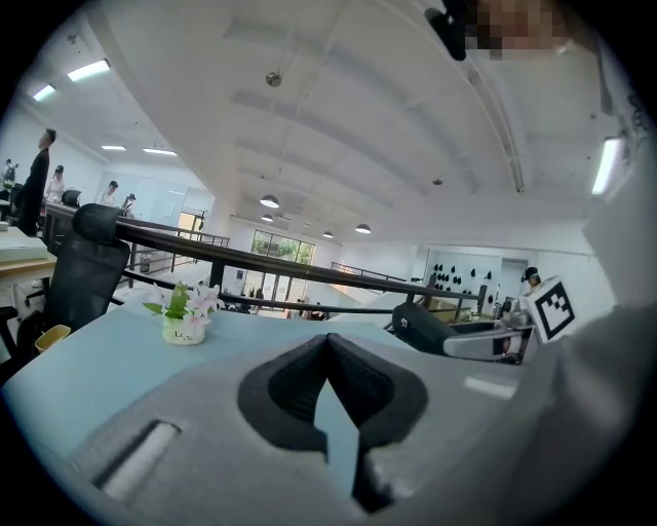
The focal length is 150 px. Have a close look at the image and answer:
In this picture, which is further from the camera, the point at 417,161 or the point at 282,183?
the point at 282,183

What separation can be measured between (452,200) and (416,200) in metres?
1.111

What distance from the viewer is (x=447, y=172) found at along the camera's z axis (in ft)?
8.955

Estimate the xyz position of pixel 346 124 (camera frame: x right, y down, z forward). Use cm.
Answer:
(35.8, -261.0, 244.3)

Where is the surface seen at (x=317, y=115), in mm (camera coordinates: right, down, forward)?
(-196, -2748, 2331)

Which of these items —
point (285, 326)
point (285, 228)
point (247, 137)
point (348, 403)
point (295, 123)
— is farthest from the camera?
point (285, 228)

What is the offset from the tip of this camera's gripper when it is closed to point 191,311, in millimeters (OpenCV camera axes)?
(-319, 67, 166)

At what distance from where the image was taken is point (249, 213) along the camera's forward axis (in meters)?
5.842

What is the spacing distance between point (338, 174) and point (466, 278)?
523.6 cm

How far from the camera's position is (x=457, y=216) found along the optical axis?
11.195 ft

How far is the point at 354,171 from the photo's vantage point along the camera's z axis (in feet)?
12.371

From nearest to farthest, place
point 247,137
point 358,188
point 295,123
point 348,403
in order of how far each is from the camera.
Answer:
point 348,403, point 295,123, point 247,137, point 358,188

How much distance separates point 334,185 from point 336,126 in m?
2.034

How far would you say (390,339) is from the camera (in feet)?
2.297

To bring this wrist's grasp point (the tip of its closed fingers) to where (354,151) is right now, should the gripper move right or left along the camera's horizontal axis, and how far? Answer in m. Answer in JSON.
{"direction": "right", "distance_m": 0.603}

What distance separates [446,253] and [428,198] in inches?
84.05

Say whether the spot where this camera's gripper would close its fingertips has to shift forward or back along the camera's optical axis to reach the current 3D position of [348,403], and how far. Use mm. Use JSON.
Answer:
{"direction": "back", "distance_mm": 35}

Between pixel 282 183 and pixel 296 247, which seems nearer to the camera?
pixel 282 183

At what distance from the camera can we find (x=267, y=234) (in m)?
6.418

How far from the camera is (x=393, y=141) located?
2535 millimetres

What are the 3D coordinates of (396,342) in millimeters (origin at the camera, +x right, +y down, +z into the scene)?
(339, 413, 675)

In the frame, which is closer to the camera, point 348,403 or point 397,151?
point 348,403

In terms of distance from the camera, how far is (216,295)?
372 mm

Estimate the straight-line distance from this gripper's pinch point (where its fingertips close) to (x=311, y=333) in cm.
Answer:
58.3

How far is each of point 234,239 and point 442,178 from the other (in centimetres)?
734.6

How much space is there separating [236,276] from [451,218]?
327.34 inches

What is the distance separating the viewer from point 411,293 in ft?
3.955
